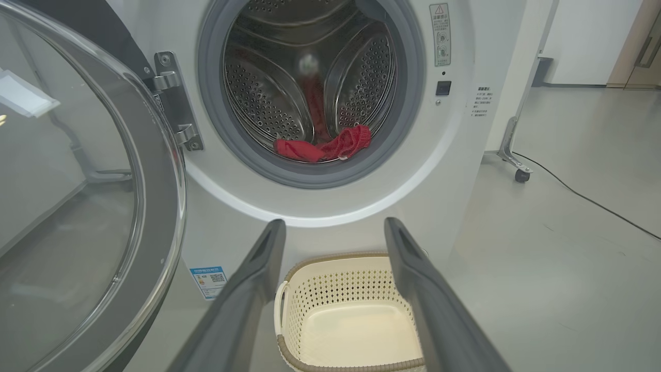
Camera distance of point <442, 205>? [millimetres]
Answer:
roughly 505 mm
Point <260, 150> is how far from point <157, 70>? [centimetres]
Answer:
roughly 17.5 cm
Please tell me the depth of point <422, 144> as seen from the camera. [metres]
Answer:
roughly 0.439 m
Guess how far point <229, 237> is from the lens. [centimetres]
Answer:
roughly 49.3 cm
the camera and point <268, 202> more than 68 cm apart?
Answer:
no
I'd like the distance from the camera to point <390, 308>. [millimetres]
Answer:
roughly 557 mm
